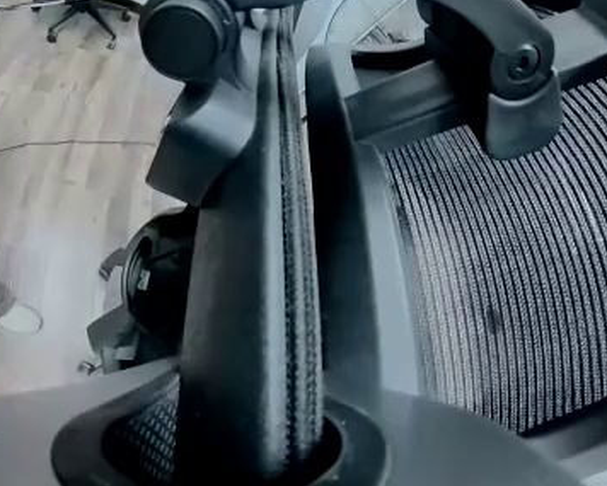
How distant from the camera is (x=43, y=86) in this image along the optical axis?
70.6 cm

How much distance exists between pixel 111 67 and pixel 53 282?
4.220ft

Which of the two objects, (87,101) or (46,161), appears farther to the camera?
(87,101)

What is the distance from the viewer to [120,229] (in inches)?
35.27

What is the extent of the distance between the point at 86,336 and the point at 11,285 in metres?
0.341

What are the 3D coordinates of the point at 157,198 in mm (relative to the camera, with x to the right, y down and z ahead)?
(-676, -208, 1065)

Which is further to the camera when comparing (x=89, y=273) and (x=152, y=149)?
(x=152, y=149)

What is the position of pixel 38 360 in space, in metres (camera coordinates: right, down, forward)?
(-0.859, 0.441, 0.540)

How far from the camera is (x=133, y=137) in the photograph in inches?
41.05

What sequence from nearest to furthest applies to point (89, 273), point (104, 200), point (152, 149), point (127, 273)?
point (127, 273)
point (89, 273)
point (104, 200)
point (152, 149)

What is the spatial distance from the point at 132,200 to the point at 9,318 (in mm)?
702

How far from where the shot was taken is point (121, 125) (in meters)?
1.006

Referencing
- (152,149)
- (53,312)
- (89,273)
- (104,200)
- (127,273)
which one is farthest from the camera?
(152,149)

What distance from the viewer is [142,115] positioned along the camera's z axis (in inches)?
43.71

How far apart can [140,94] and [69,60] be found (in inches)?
19.01

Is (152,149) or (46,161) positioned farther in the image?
(152,149)

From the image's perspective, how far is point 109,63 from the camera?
3.344ft

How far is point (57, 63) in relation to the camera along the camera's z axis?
77.0cm

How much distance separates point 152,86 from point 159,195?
775 mm

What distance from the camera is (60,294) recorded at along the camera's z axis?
0.658 m

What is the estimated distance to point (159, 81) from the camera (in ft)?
4.126

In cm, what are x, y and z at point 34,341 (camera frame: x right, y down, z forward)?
(-88.1, 37.6, 54.8)

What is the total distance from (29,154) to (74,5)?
108.6cm
